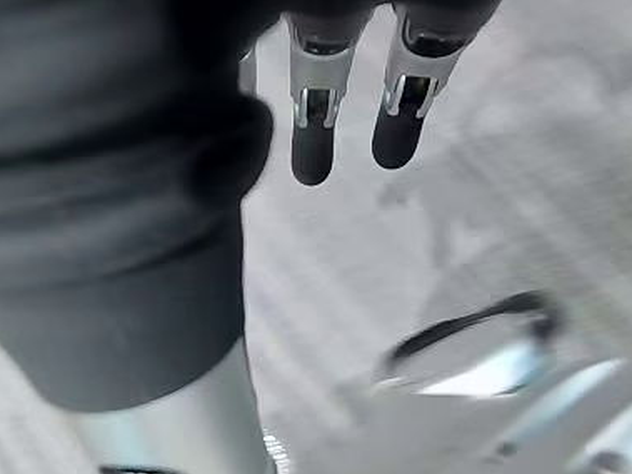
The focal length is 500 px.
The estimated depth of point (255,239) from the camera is 22.5 in.
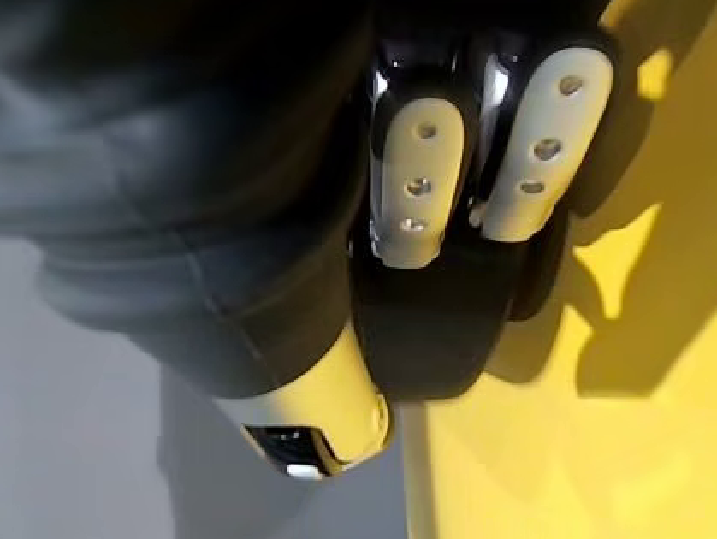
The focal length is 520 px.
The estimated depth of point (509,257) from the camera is 4.7 in.
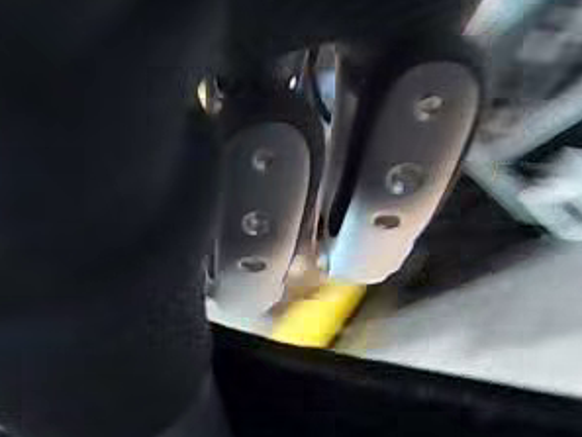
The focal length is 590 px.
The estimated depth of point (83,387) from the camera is 2.6 in.
